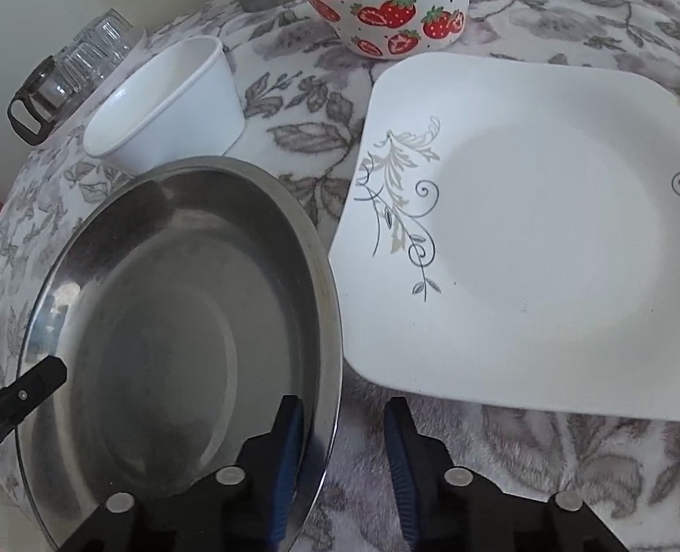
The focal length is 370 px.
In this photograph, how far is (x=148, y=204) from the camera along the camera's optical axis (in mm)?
202

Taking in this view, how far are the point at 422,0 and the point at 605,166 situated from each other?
5.20 inches

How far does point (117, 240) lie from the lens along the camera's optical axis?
0.696 ft

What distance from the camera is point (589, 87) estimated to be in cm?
13.9

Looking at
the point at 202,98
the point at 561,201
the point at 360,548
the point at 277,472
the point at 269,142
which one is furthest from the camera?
the point at 269,142

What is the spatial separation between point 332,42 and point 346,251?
214 mm

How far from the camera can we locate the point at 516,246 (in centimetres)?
13.7

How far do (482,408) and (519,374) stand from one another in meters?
0.021

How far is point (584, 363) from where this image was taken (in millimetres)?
105

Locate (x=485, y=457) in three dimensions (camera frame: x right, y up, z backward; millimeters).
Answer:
(52, -63, -112)

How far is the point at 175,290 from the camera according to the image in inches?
7.57

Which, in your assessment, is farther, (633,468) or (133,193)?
(133,193)

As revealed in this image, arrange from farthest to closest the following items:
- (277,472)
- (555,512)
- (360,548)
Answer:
(360,548) → (277,472) → (555,512)

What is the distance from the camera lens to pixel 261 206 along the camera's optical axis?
0.160 m

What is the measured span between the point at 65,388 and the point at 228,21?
0.429m

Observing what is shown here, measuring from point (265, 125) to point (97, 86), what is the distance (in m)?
0.425

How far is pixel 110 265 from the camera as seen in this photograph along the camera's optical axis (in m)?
0.217

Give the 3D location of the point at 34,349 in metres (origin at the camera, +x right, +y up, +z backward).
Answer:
(-0.212, -0.045, -0.188)

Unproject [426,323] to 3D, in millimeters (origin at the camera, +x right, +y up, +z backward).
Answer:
(30, -16, -126)

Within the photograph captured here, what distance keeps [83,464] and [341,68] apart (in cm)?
31.0

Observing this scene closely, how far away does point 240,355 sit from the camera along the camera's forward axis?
0.531 feet

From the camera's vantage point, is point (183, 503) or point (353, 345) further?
point (353, 345)

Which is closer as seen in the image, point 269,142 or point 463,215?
point 463,215
